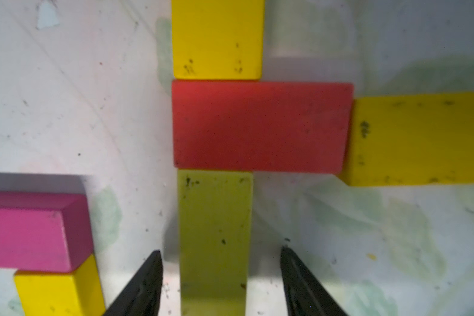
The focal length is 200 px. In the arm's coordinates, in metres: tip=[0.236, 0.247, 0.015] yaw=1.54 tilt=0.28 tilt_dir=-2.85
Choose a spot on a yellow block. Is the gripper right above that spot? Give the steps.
Yellow block: at (214, 229)
Where the gripper would land: (216, 255)
Gap right in the picture: about 0.000 m
Gap up in the picture: about 0.021 m
Picture right, in the arm's axes = (cos(yaw), sin(yaw)) = (cos(1.54), sin(1.54)) = (0.031, 1.000)
Picture up, in the arm's axes = (-sin(yaw), cos(yaw)) = (-1.000, 0.031)
Move = gap right * picture right + gap up * picture up = 0.000 * (0.031, 1.000) + 0.021 * (-1.000, 0.031) = (-0.021, 0.001) m
Target = tip + move = (0.236, 0.247) + (-0.021, 0.001) = (0.215, 0.248) m
Distance to move = sqrt((-0.021)^2 + 0.001^2) = 0.021 m
Lined up (within 0.02 m)? 0.021 >= 0.02, so no
